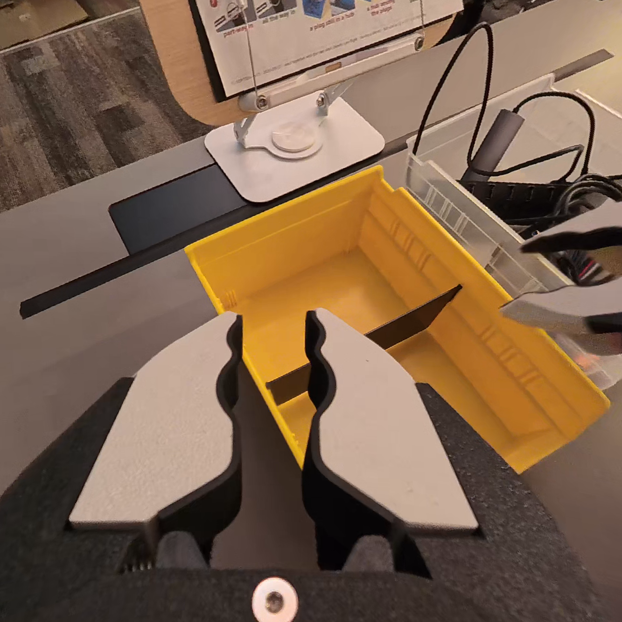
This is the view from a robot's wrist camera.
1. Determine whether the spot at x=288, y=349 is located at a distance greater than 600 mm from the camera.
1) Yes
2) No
2
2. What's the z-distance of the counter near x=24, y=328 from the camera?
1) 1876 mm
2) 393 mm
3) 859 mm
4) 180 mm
2
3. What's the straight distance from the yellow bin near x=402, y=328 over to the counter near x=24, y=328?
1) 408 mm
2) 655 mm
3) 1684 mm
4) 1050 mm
1
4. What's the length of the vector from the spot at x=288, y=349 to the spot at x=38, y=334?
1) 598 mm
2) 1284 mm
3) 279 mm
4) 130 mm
3
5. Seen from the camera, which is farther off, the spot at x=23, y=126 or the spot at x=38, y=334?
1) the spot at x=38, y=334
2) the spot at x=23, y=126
2
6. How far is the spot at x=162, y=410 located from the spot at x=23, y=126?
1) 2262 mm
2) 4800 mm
1
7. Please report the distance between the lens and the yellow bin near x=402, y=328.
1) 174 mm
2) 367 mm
2
